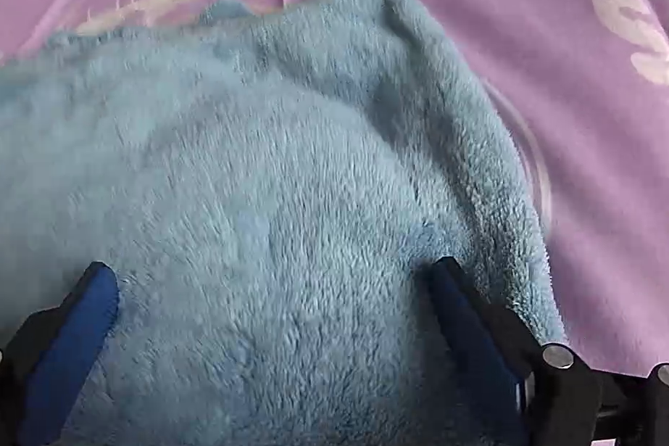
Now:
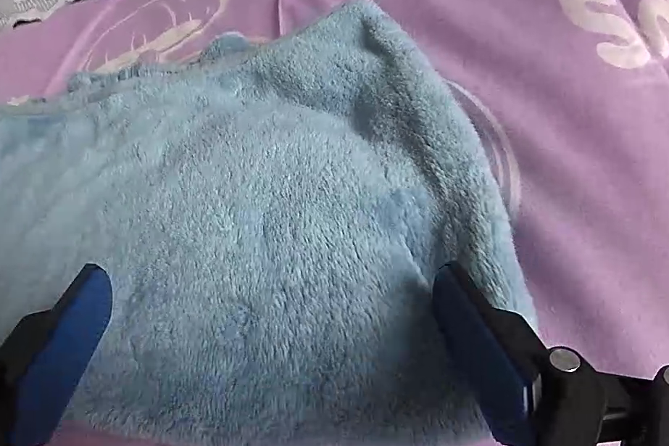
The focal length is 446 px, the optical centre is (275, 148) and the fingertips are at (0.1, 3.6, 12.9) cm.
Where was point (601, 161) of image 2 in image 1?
[636, 187]
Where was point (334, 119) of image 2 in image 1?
[351, 112]
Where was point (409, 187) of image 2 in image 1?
[441, 213]
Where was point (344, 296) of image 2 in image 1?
[371, 338]
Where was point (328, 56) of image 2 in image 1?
[344, 34]
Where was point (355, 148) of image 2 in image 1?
[378, 153]
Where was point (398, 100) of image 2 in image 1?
[428, 98]
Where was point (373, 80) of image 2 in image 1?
[396, 69]
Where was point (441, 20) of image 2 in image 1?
[464, 6]
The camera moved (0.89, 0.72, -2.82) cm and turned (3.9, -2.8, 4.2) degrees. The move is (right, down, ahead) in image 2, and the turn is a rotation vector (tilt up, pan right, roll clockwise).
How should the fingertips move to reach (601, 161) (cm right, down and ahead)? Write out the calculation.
Same point in image 1: (636, 187)
Lens distortion: too large to triangulate
Depth: about 15.0 cm
Right of the camera: about 13.6 cm
Down from the camera: about 0.5 cm
Offset = (right, down, depth) - fingertips = (13.6, 0.5, 15.0) - (0.1, 3.6, 12.9) = (13.5, -3.1, 2.1) cm
If I closed now, would that point be between the fingertips? no
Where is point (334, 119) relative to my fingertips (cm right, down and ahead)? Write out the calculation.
Same point in image 1: (351, 112)
Lens distortion: small
Corrected for the turn = (351, 112) rotated by (-3.9, 2.8, -4.2) degrees = (372, 136)
Disparity in x = 372 - 334 = 38 px
Pixels from centre = 372 - 275 = 97 px
Depth = (focal length * move right - pixels from centre * move ahead) / disparity = (446 * 0.89 - 97 * (-2.82)) / 38 = (396.94 - (-273.54)) / 38 = 670.48 / 38 = 17.6 cm
Right of the camera = (x - centre x) * depth / focal length = (334 - 275) * 17.6 / 446 = 2.3 cm
Down from the camera = (y - centre y) * depth / focal length = (119 - 148) * 17.6 / 446 = -1.1 cm
Offset = (right, down, depth) - fingertips = (2.3, -1.1, 17.6) - (0.1, 3.6, 12.9) = (2.2, -4.7, 4.7) cm
If I closed now, would that point be between the fingertips? no
